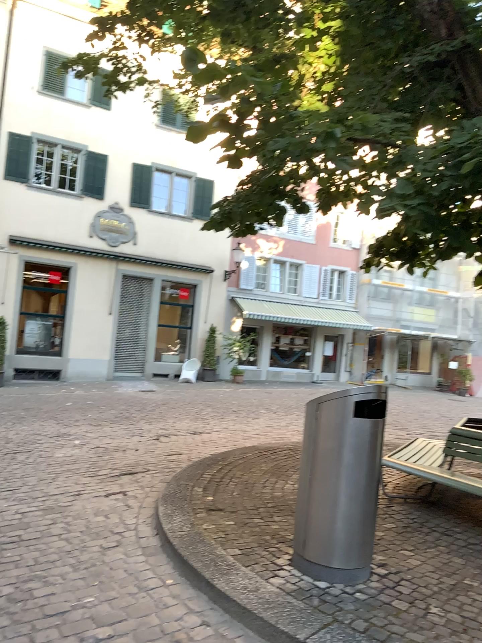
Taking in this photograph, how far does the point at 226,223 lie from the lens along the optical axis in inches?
173

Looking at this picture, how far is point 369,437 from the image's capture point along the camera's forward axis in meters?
3.16

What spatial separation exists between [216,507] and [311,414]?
152 cm

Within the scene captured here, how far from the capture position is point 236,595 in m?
2.92

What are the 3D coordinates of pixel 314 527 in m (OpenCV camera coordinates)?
(0.45, 1.30, 3.26)

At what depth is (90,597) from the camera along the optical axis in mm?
3004

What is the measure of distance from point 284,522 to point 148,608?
55.3 inches

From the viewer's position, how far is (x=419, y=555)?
3.59m

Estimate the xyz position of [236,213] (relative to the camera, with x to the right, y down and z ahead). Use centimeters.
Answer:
(-3, -84, 443)

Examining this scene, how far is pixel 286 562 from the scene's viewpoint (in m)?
3.29

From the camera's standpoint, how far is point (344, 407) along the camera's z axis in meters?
3.26

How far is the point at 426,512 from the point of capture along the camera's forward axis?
4.47 m

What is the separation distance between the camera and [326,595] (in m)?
2.92

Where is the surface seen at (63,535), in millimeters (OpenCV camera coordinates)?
(-1279, 1590, 3854)
